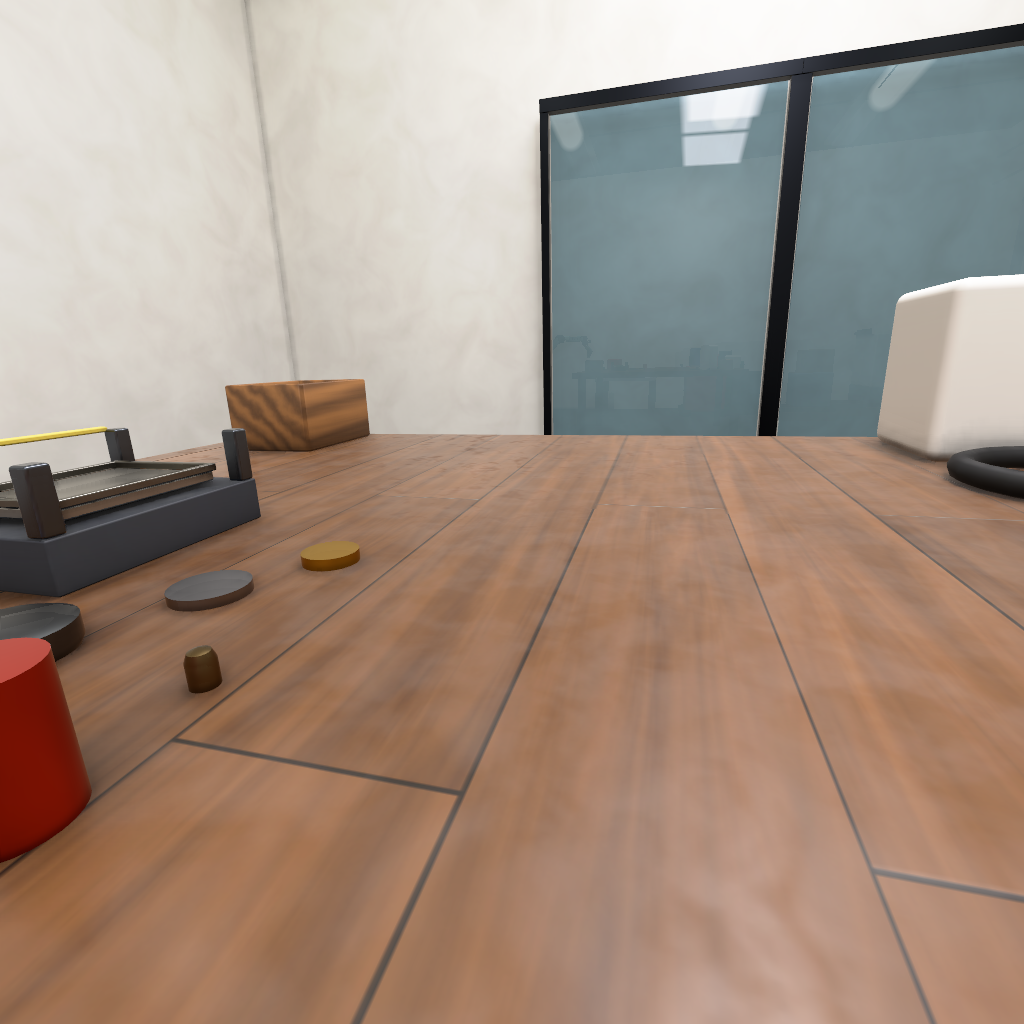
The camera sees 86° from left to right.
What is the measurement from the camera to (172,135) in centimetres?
310.7

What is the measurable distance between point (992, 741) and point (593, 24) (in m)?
4.096

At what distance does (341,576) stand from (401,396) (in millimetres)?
3781

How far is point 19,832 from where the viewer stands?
0.189 meters

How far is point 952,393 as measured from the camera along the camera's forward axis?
0.754 meters

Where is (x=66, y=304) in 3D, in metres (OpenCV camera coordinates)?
(-2.130, -0.992, 2.597)

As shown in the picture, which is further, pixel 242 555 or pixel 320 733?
pixel 242 555

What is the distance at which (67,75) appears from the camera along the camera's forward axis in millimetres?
2558

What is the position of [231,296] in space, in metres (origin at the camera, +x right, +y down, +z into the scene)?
(-1.848, -1.420, 3.579)

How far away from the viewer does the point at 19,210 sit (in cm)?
239.3

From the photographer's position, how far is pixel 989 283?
71.2 centimetres

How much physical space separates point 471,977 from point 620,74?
13.321ft

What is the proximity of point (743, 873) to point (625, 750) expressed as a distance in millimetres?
64

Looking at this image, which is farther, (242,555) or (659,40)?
(659,40)

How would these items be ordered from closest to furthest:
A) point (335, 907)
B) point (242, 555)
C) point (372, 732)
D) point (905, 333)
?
point (335, 907)
point (372, 732)
point (242, 555)
point (905, 333)

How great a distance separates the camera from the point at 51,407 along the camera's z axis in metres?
2.553

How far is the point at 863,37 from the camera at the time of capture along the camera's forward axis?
2829 millimetres

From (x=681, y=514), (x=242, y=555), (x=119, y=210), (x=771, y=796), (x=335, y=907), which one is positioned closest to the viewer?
(x=335, y=907)

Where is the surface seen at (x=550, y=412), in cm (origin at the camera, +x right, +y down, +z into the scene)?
(25.9, -66.8, 364.9)

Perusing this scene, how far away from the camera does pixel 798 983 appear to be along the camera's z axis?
144mm

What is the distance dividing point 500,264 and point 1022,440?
3.338 meters

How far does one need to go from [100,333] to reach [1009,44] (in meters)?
4.678

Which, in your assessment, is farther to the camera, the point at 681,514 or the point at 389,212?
the point at 389,212
